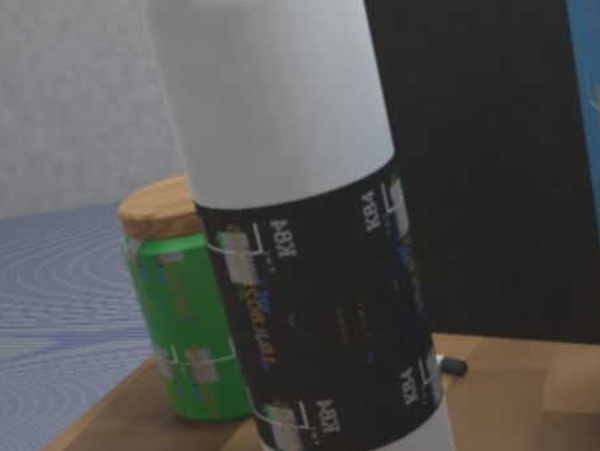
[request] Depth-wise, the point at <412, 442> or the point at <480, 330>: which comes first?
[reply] It's the point at <412, 442>.
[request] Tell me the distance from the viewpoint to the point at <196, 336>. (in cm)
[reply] Its depth is about 52.2 cm.
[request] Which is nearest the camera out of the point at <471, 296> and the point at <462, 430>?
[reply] The point at <462, 430> is closest.
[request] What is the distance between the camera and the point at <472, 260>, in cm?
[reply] Roughly 55.2 cm.
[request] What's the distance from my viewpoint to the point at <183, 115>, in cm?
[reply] I'd estimate 37.9 cm.
